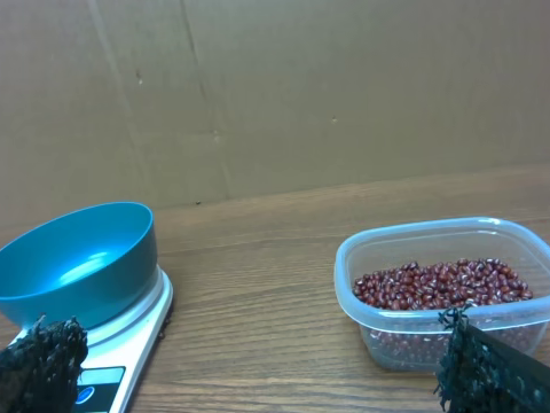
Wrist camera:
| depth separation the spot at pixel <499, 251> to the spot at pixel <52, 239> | 97 mm |
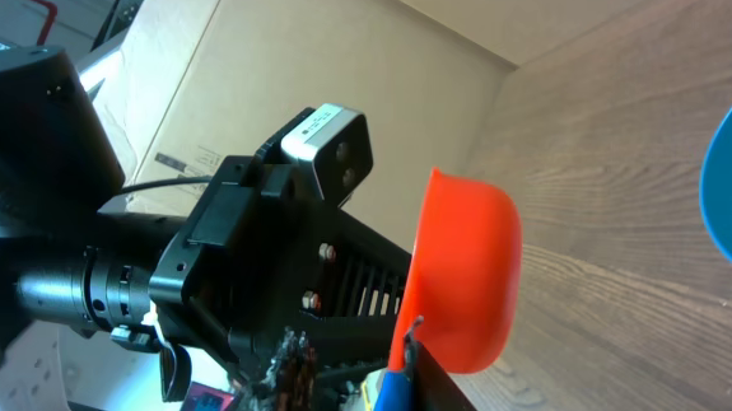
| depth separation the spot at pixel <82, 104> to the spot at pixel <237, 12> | 743 mm |
